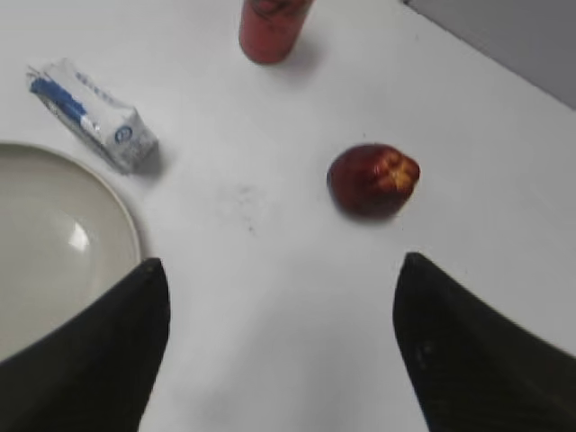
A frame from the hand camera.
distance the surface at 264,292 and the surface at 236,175 10.6 cm
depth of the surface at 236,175 38.9 cm
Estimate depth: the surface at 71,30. 40.2 cm
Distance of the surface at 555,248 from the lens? 42.4 cm
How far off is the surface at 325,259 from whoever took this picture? 39.1 cm
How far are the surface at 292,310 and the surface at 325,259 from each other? 5.3 cm
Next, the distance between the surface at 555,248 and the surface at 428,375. 39.2 cm
